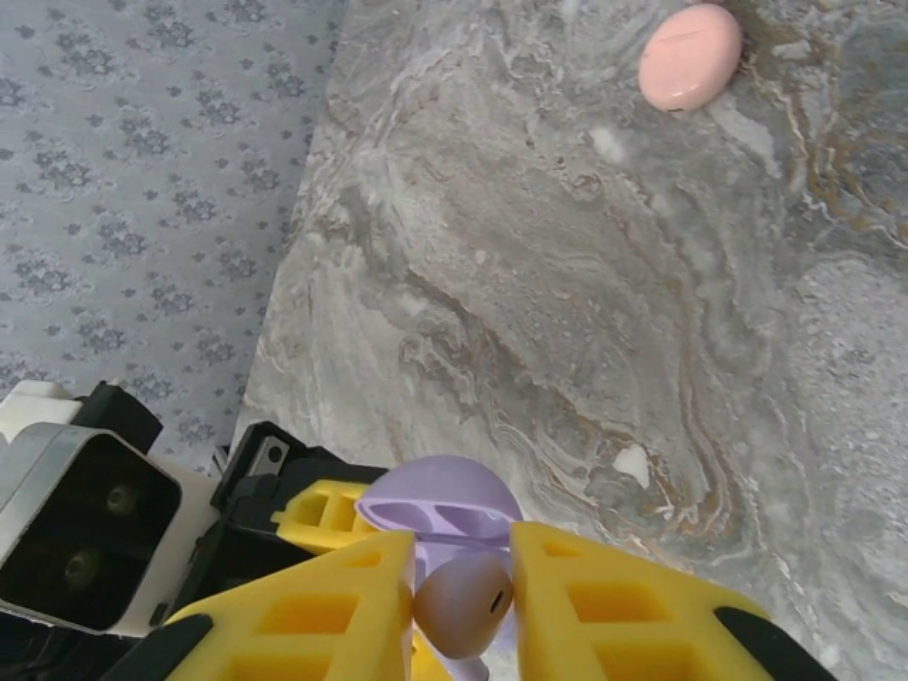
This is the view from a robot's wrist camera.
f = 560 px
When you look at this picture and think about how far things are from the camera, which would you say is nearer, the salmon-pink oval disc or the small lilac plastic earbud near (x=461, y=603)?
the small lilac plastic earbud
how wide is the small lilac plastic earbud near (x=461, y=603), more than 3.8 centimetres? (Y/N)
N
